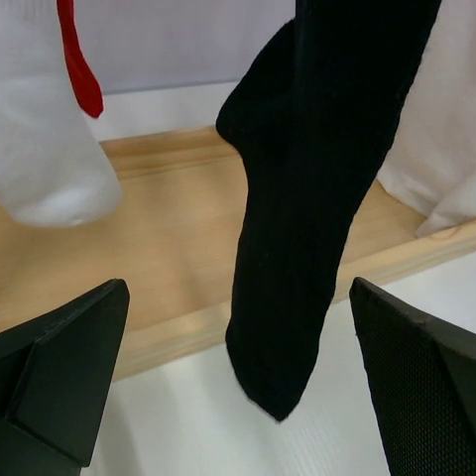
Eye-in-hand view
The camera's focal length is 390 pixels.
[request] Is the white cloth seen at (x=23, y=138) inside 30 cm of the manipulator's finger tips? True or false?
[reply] true
